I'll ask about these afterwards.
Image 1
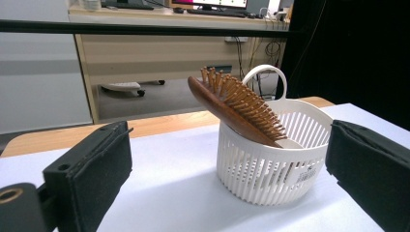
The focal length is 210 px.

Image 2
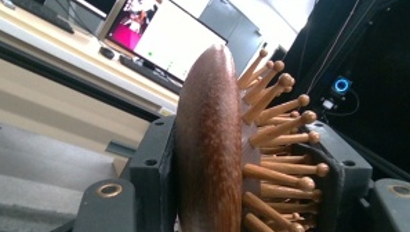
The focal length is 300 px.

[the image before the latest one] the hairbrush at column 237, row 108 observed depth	20 cm.
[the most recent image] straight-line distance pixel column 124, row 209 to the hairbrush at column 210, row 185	2 cm.
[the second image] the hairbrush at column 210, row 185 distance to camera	7 cm.
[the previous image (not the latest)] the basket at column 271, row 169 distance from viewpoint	24 cm.
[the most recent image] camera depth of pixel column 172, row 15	166 cm.
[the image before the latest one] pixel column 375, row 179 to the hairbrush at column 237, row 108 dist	13 cm.
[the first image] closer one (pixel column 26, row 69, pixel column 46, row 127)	Pixel column 26, row 69.
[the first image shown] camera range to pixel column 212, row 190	29 cm.
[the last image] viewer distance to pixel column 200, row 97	8 cm.
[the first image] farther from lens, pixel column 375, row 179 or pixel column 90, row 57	Pixel column 90, row 57.
